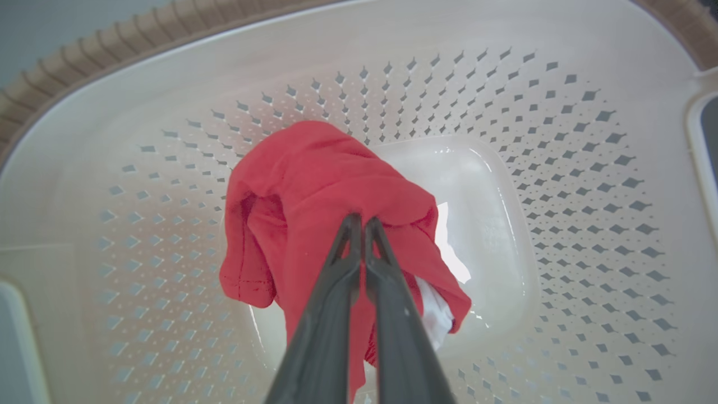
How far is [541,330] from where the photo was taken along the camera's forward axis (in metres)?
0.195

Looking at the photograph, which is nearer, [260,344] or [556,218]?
[556,218]

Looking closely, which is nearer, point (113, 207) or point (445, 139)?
point (113, 207)

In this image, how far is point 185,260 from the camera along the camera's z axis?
0.192 meters

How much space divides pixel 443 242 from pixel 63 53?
26.1 centimetres

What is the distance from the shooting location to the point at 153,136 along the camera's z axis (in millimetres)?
145

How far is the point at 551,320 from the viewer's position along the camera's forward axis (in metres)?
0.195

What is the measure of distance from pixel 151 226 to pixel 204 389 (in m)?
0.113

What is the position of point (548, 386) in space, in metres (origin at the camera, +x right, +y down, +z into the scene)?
(0.113, 0.103, 0.157)

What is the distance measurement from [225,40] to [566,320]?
0.866ft

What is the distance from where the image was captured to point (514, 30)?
5.78 inches

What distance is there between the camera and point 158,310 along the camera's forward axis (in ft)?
0.543

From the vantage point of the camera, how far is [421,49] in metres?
0.159

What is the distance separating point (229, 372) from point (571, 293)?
0.256 meters

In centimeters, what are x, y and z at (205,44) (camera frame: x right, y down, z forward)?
(-6.9, -7.6, 11.8)

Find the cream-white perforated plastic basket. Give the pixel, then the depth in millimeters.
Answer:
[505,83], 187 millimeters

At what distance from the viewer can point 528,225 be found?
0.228 metres

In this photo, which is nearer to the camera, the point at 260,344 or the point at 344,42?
the point at 344,42

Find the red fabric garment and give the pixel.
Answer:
[314, 179]
